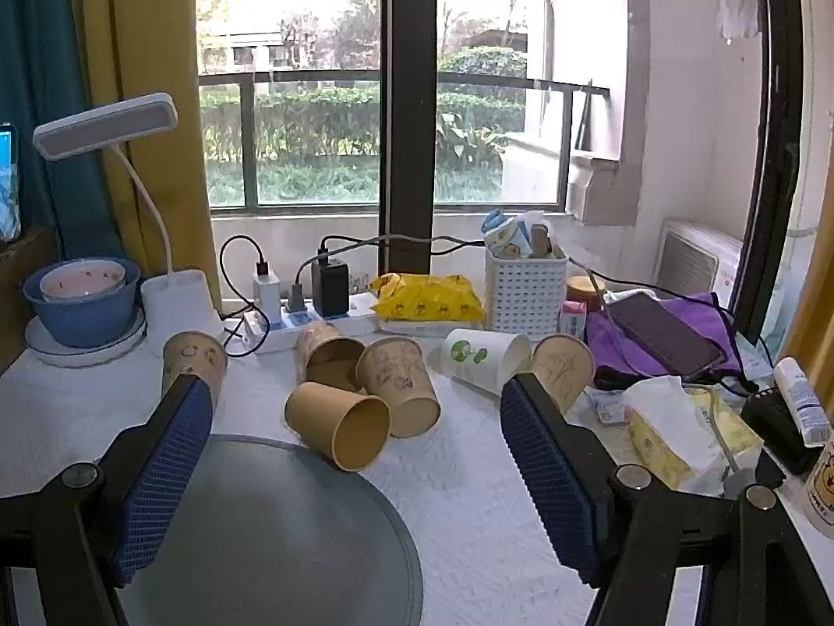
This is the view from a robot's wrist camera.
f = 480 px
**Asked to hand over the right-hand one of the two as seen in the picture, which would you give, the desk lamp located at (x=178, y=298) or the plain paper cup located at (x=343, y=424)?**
the plain paper cup

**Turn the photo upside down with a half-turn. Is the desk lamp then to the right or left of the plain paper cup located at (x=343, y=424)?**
right

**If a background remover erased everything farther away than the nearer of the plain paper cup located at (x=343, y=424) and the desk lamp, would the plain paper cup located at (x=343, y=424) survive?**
yes

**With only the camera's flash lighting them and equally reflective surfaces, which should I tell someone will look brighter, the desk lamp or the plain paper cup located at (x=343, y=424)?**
the plain paper cup

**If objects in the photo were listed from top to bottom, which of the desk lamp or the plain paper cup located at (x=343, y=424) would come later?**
the plain paper cup

